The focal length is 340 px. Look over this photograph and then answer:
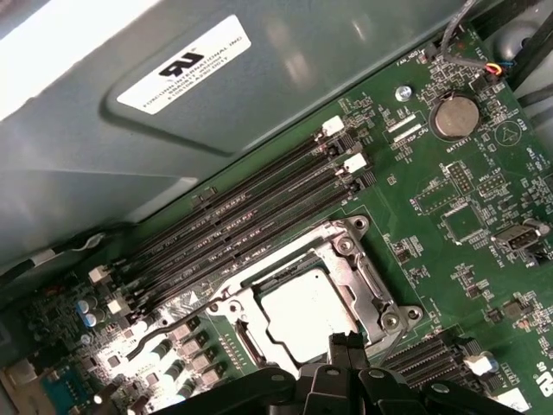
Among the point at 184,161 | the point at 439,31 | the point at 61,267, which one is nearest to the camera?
the point at 184,161

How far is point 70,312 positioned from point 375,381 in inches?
7.32

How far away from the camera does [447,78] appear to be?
0.17 metres

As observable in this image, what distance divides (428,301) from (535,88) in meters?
0.12

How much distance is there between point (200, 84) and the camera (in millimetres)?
84

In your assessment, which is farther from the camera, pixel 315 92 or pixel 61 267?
pixel 61 267

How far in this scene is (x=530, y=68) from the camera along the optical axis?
170 mm

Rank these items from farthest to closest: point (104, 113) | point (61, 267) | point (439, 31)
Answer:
point (61, 267) → point (439, 31) → point (104, 113)

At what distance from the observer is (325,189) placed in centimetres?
17.7

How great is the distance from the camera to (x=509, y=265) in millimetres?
170

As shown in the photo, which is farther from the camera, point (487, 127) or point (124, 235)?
point (124, 235)

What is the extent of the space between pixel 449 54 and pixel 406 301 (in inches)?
4.93

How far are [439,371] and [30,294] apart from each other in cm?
24.0

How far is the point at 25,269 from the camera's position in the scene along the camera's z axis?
5.95 inches

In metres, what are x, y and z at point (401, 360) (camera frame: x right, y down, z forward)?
(0.067, 0.077, 0.179)

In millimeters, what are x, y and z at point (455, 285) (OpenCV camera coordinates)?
(93, 37, 175)

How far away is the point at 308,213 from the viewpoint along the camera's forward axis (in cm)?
17.9

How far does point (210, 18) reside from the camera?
2.43 inches

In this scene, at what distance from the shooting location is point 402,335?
175 millimetres

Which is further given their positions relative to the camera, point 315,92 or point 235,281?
point 235,281

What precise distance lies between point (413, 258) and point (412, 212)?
0.079 feet

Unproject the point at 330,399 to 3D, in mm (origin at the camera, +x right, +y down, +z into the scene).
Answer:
(15, 50, 92)

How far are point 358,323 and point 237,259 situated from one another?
0.07 m
